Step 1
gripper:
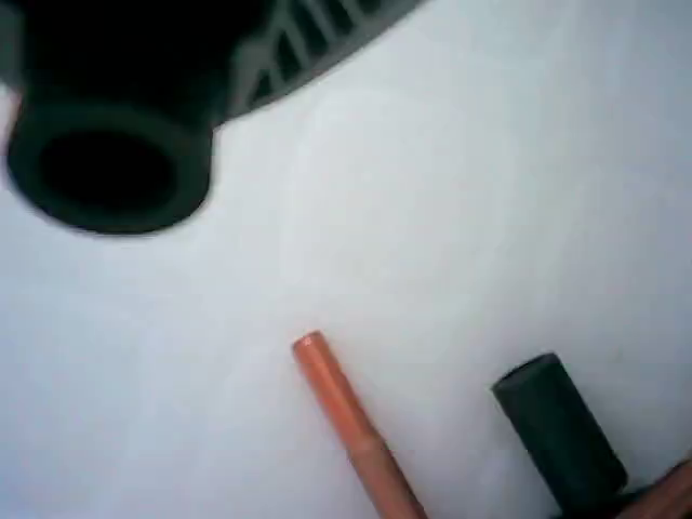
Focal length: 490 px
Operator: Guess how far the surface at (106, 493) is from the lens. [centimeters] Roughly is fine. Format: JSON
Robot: {"answer_cm": 26}
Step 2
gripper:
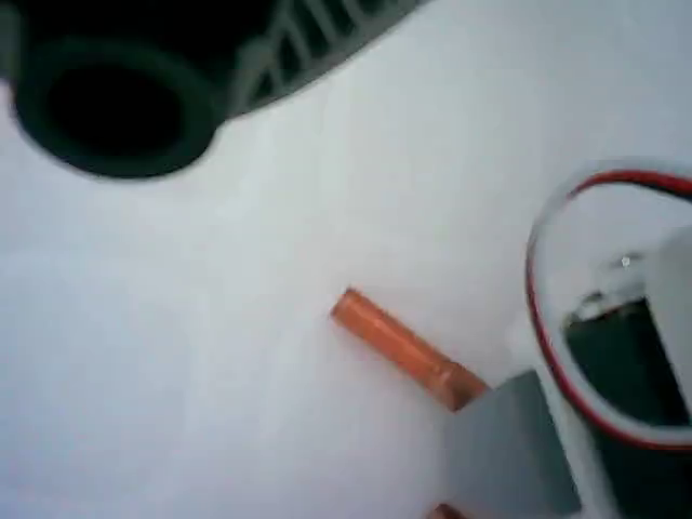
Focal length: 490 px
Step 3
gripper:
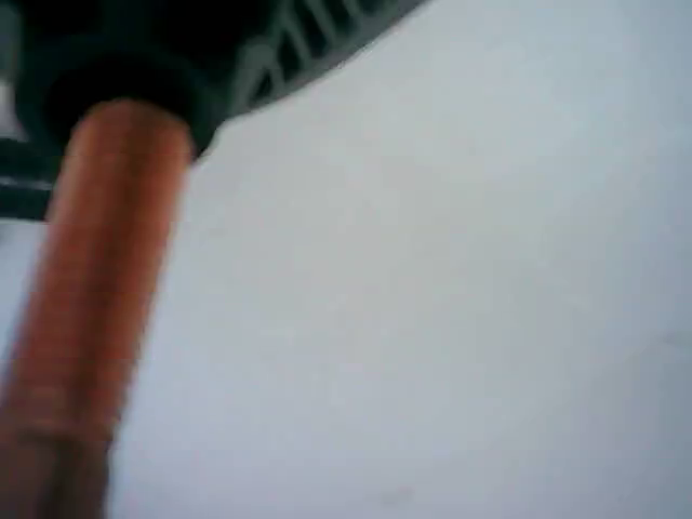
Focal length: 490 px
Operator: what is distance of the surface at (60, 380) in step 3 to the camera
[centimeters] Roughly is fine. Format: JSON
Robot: {"answer_cm": 5}
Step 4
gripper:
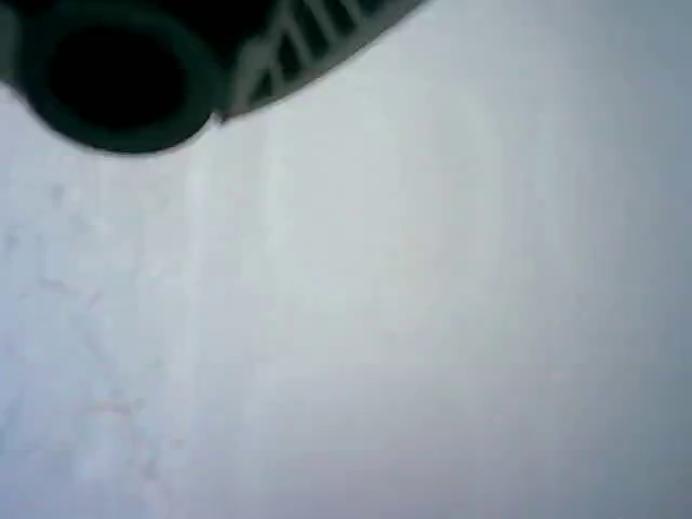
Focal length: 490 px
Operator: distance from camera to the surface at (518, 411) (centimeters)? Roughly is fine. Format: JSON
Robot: {"answer_cm": 27}
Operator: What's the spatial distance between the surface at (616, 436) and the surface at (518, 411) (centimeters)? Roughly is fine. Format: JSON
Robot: {"answer_cm": 6}
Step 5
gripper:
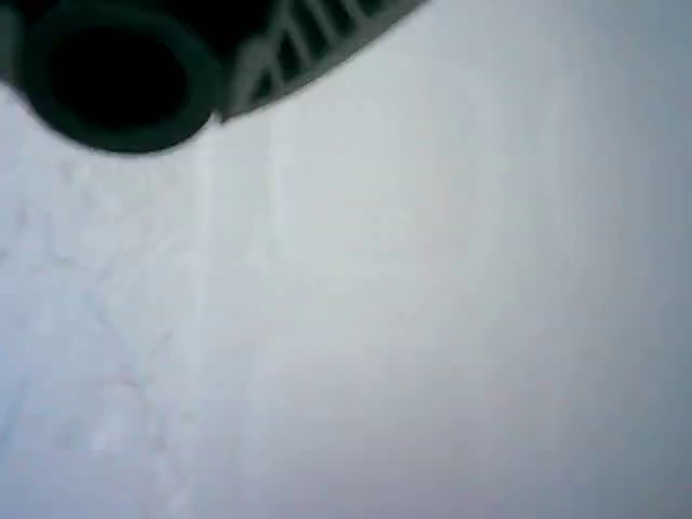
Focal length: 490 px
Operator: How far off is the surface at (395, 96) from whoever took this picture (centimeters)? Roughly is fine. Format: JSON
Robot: {"answer_cm": 24}
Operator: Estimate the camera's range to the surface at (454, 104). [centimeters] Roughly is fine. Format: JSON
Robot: {"answer_cm": 24}
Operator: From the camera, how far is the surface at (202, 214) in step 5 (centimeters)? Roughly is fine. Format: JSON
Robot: {"answer_cm": 25}
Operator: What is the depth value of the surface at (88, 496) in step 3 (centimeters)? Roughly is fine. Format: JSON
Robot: {"answer_cm": 5}
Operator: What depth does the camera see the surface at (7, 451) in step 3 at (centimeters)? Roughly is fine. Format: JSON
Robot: {"answer_cm": 5}
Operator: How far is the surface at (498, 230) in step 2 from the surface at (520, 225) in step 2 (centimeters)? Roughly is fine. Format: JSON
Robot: {"answer_cm": 1}
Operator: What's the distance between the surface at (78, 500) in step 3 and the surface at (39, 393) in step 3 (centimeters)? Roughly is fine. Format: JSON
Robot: {"answer_cm": 1}
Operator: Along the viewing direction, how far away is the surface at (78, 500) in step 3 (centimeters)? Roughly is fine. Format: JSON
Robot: {"answer_cm": 5}
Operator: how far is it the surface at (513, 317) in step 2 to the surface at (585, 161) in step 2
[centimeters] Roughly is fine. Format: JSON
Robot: {"answer_cm": 9}
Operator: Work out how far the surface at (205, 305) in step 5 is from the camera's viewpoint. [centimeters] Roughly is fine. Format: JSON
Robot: {"answer_cm": 26}
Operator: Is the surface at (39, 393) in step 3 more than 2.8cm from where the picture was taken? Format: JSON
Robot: {"answer": true}
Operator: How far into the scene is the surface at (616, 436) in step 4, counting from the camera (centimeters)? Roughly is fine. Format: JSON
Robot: {"answer_cm": 27}
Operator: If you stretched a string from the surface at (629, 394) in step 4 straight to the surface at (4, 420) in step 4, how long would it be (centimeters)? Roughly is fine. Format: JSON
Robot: {"answer_cm": 34}
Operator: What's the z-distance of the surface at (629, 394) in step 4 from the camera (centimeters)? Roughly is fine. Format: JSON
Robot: {"answer_cm": 26}
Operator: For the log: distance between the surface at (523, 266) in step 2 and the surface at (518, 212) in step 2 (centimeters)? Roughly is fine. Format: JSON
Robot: {"answer_cm": 3}
